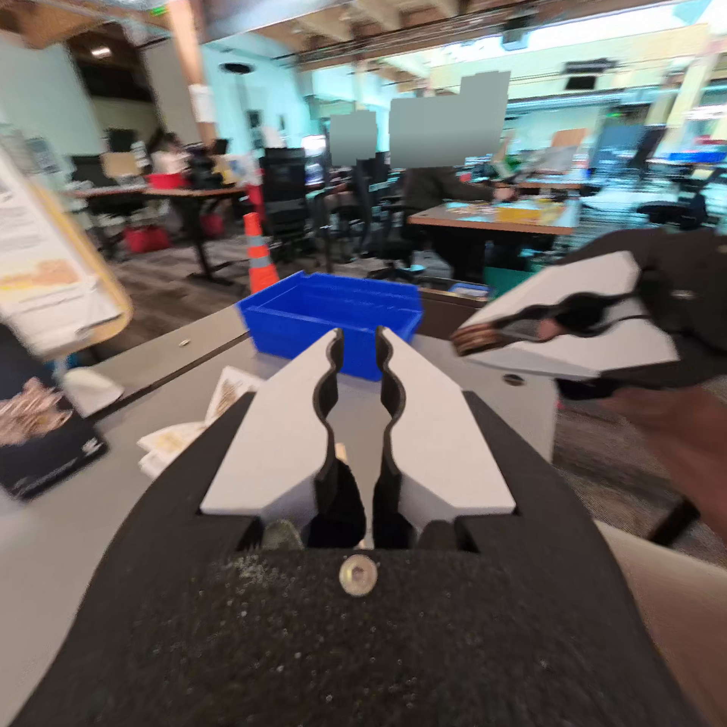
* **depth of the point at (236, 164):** 2537 mm
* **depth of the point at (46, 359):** 387 mm
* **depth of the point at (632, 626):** 48 mm
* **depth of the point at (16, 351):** 339 mm
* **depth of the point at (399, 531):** 306 mm
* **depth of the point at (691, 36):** 3964 mm
